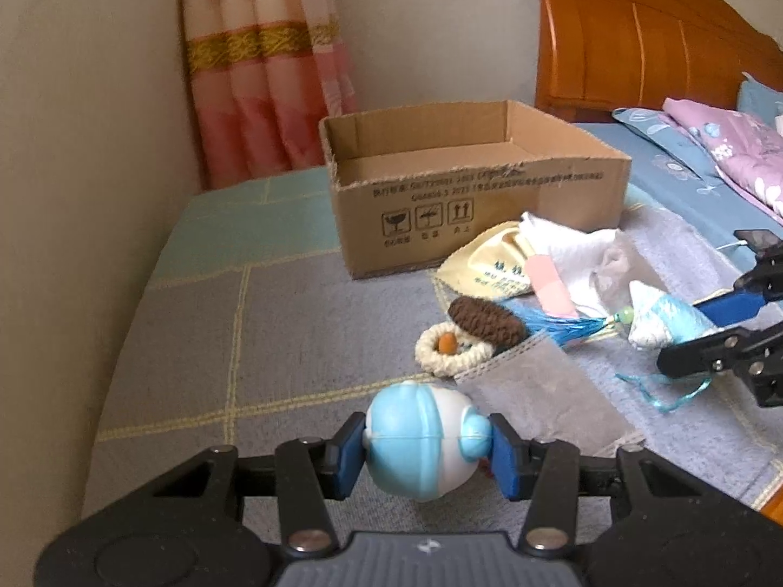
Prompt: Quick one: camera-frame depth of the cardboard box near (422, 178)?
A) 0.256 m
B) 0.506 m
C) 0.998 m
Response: A)

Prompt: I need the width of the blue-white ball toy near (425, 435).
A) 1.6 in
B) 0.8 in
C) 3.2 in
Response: A)

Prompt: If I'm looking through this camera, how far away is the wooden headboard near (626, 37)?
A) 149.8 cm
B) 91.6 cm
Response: B)

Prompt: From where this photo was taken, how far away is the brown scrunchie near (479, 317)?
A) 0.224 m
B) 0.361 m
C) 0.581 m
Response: A)

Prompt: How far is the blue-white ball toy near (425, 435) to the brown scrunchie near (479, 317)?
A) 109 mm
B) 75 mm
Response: A)

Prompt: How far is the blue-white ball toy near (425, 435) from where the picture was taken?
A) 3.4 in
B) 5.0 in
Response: B)

